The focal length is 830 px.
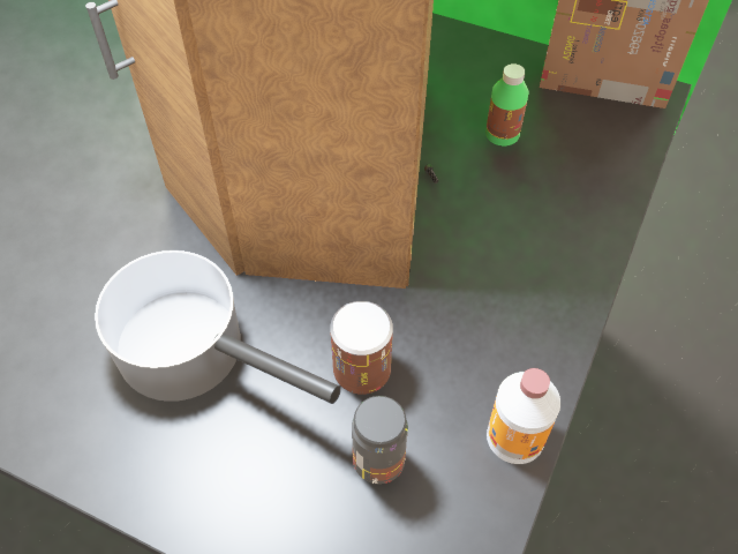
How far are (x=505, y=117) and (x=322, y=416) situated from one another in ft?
1.728

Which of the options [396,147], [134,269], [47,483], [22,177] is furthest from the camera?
[22,177]

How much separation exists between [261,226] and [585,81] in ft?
1.970

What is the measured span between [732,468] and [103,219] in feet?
5.061

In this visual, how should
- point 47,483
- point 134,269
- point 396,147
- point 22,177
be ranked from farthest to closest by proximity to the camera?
point 22,177 > point 134,269 > point 47,483 > point 396,147

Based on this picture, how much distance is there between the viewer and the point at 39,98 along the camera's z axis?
1357mm

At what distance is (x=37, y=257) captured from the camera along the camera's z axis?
1174mm

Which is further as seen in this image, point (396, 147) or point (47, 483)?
point (47, 483)

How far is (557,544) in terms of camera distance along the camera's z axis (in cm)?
187.3

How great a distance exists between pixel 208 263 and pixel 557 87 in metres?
0.655

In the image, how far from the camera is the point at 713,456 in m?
1.991

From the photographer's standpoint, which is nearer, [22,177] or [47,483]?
[47,483]

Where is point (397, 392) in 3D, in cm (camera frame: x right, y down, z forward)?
(3.5, 14.6, 105.6)

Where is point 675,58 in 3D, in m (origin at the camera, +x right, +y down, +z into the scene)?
(0.452, -0.323, 1.257)

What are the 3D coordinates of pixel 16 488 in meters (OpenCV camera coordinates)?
(-0.832, 0.500, 1.934)

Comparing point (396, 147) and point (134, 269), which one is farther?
point (134, 269)

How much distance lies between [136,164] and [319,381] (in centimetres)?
54.4

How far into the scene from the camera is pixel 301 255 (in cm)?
110.6

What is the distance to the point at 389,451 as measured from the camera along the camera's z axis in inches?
35.71

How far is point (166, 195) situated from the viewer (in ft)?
4.065

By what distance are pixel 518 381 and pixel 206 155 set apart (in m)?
0.436

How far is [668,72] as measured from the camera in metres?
1.280

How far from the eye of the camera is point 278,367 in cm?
95.0
